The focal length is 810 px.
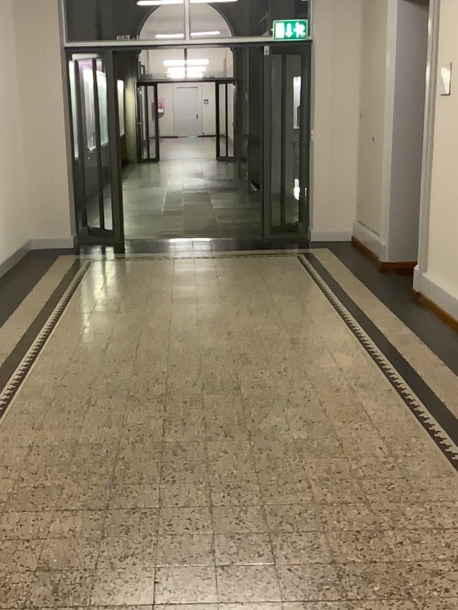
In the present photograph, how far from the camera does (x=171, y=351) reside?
500 centimetres

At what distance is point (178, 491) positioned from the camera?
3235mm

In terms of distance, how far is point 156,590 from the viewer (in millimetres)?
2586

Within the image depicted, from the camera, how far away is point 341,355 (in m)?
4.88

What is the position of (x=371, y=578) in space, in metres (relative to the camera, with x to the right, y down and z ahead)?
(0.45, 0.88, 2.66)

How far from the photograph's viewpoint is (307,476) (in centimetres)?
336

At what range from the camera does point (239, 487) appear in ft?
10.7

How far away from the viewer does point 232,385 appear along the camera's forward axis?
14.5 feet

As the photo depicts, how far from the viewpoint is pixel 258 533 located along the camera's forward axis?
293 cm

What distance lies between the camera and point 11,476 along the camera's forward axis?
11.0 ft
